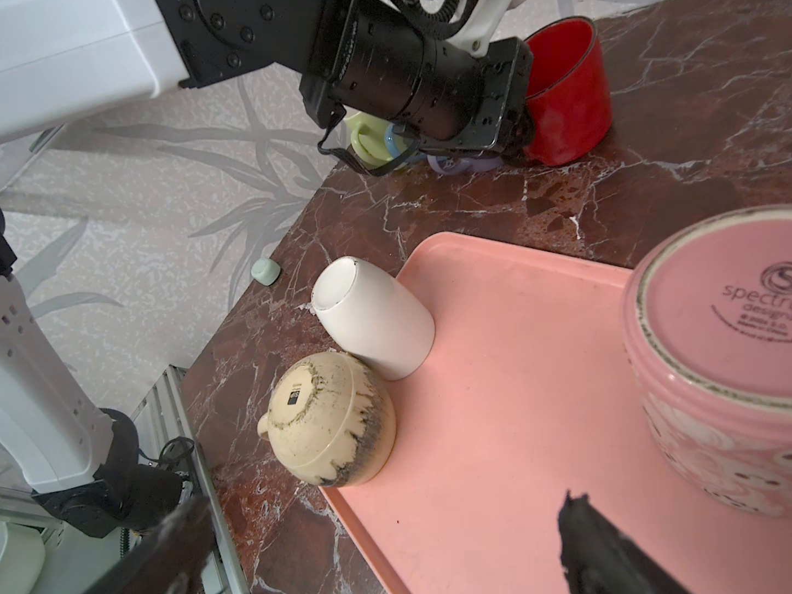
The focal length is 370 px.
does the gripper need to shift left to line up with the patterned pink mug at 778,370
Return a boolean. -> False
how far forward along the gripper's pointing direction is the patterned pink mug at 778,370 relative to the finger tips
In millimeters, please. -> 33 millimetres.
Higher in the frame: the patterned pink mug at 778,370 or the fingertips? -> The patterned pink mug at 778,370.
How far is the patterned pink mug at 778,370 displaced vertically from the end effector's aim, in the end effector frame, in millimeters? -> Up: 19 millimetres.
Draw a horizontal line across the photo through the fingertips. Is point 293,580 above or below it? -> Below.
